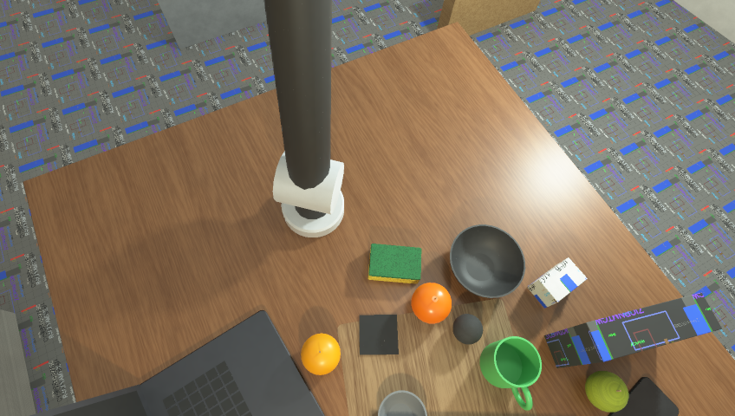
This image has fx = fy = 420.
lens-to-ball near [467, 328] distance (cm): 72.8
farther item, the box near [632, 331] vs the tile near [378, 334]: tile
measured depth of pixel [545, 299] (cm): 78.2
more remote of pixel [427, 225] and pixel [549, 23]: pixel [549, 23]
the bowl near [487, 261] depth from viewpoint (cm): 83.2
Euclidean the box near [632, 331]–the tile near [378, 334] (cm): 40.7
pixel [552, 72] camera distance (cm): 190.1
